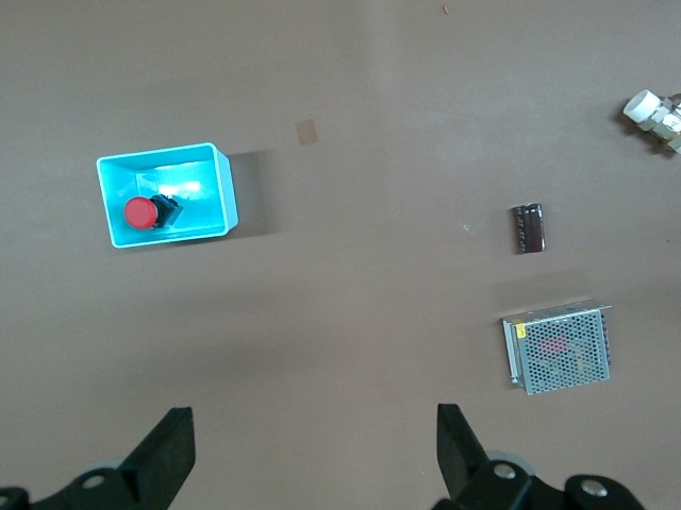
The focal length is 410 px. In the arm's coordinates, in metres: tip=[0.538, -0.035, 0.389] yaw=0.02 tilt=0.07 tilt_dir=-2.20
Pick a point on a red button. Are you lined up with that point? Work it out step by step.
Red button: at (140, 213)
Spot straight below the gripper: (348, 263)
Offset right in the image ≈ -0.240 m
Offset up in the image ≈ 0.076 m
Image right, in the arm's axes = (cos(yaw), sin(yaw)) = (cos(0.02), sin(0.02)) = (1.000, 0.020)
Image up, in the arm's axes = (-sin(yaw), cos(yaw)) = (-0.020, 1.000)
Move = offset right × image right + offset up × image up = -0.240 × (1.000, 0.020) + 0.076 × (-0.020, 1.000) = (-0.242, 0.071) m
Goal = tip + move = (0.538, -0.035) + (-0.242, 0.071) = (0.296, 0.036) m
Distance to move = √((-0.242)² + 0.071²) = 0.252 m
Lined up (within 0.02 m)? 0.252 ≥ 0.02, so no
